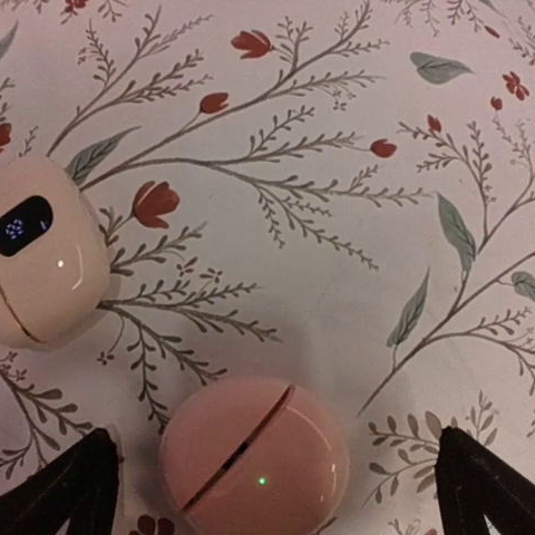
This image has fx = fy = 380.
Q: Along the approach direction, how far is the cream charging case seen at (23, 251) past the fingertips? Tell me briefly.
A: 1.4 cm ahead.
Q: Homework: in the wrist camera image, how far above or below the gripper axis is the cream charging case seen at (23, 251)? Tell me briefly.
A: 5.4 cm up relative to the gripper axis.
Q: How far is the cream charging case seen at (23, 251) laterally from where the fingertips are? Reply in plain English.
A: 6.6 cm left to line up with the cream charging case seen at (23, 251).
